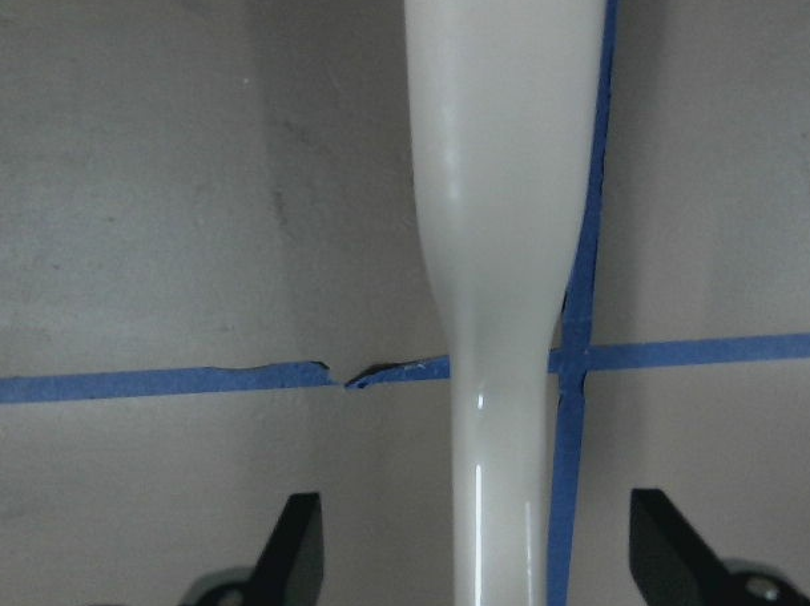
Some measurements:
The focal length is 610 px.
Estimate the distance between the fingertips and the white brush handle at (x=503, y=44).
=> That's about 11.5 cm.
